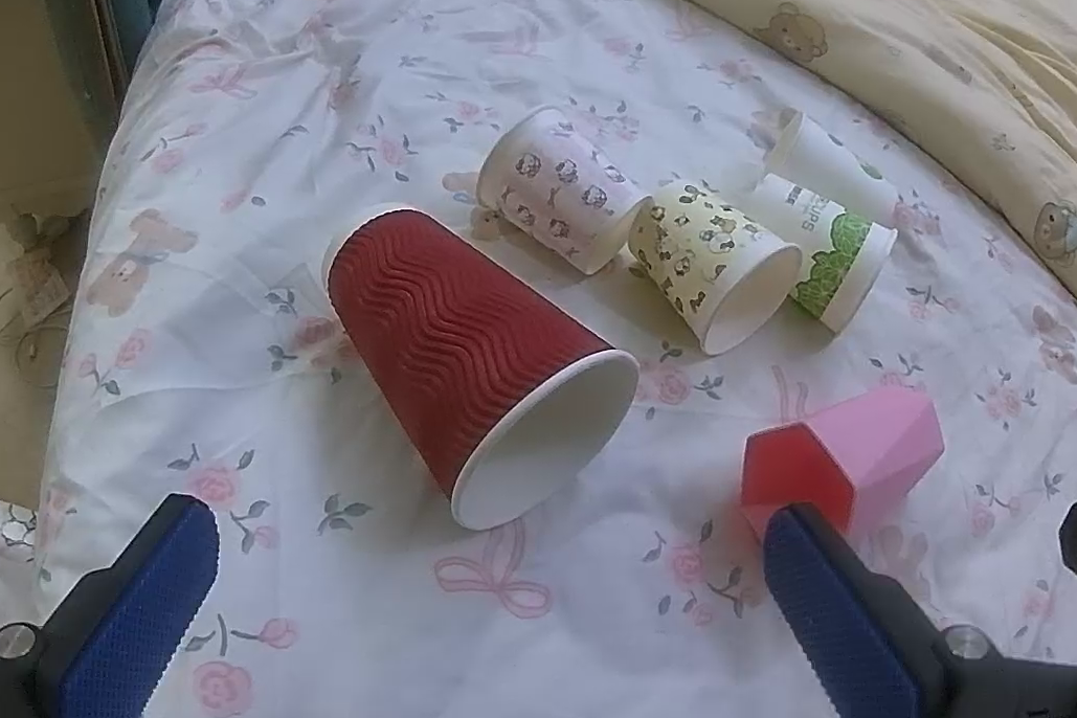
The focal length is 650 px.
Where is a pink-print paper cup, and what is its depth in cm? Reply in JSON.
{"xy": [545, 178], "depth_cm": 30.6}
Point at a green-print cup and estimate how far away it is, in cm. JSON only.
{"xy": [848, 249], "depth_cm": 29.6}
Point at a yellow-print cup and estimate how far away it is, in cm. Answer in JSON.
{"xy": [725, 273], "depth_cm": 27.7}
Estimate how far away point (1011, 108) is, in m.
0.42
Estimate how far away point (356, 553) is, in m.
0.23
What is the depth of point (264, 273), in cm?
29.3
